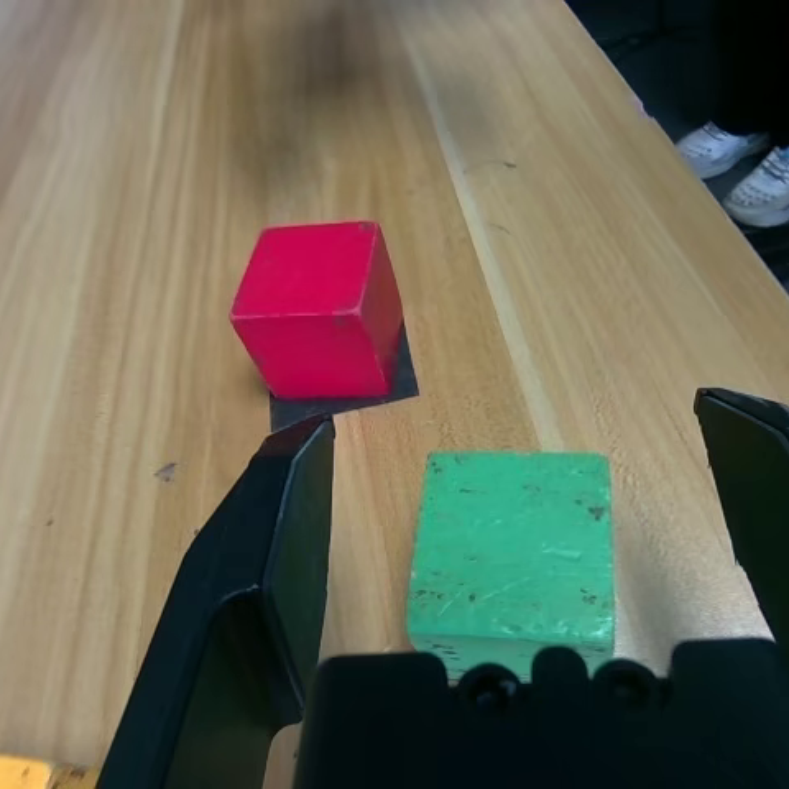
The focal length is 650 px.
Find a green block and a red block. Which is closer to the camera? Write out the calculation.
Green block: pixel (512, 566), depth ≈ 12.9 cm
Red block: pixel (314, 316), depth ≈ 18.2 cm
Depths: 12.9 < 18.2
Closer: green block
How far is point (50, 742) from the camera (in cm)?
16.2
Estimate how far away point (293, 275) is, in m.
0.192
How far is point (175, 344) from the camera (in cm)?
24.1
